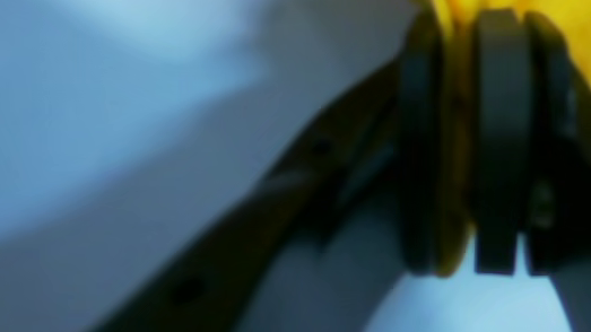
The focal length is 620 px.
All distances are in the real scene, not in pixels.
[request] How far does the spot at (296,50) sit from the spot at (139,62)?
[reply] About 3.0cm.
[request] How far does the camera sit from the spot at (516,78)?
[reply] About 8.6cm.
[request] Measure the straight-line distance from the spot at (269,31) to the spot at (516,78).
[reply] About 5.7cm.
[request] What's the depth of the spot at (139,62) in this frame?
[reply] About 13.2cm.
